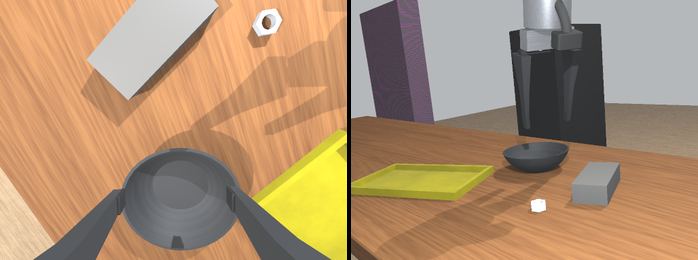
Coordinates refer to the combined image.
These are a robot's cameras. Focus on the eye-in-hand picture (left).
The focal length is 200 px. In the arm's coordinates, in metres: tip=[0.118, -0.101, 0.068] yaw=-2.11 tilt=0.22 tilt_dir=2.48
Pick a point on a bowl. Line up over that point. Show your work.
Bowl: pixel (179, 199)
Going straight down, the gripper lands at: (176, 153)
Offset right in the image ≈ 0.002 m
Offset up in the image ≈ -0.066 m
Image right, in the arm's axes = (cos(yaw), sin(yaw)) = (cos(-2.11), sin(-2.11)) = (-0.513, -0.858)
Image up, in the arm's axes = (-sin(yaw), cos(yaw)) = (0.858, -0.513)
Move = offset right × image right + offset up × image up = 0.002 × (-0.513, -0.858) + (-0.066) × (0.858, -0.513) = (-0.058, 0.032) m
Goal = tip + move = (0.118, -0.101) + (-0.058, 0.032) = (0.060, -0.069) m
Length of the move = √((-0.058)² + 0.032²) = 0.066 m
Already lined up (within 0.02 m)? 0.066 ≥ 0.02, so no
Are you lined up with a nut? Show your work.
Nut: pixel (273, 20)
Going straight down, the gripper lands at: (176, 153)
Offset right in the image ≈ 0.088 m
Offset up in the image ≈ 0.123 m
Image right, in the arm's axes = (cos(yaw), sin(yaw)) = (cos(-2.11), sin(-2.11)) = (-0.513, -0.858)
Image up, in the arm's axes = (-sin(yaw), cos(yaw)) = (0.858, -0.513)
Move = offset right × image right + offset up × image up = 0.088 × (-0.513, -0.858) + 0.123 × (0.858, -0.513) = (0.060, -0.139) m
Goal = tip + move = (0.118, -0.101) + (0.060, -0.139) = (0.178, -0.240) m
Length of the move = √(0.060² + (-0.139)²) = 0.151 m
Lined up (within 0.02 m)? 0.151 ≥ 0.02, so no
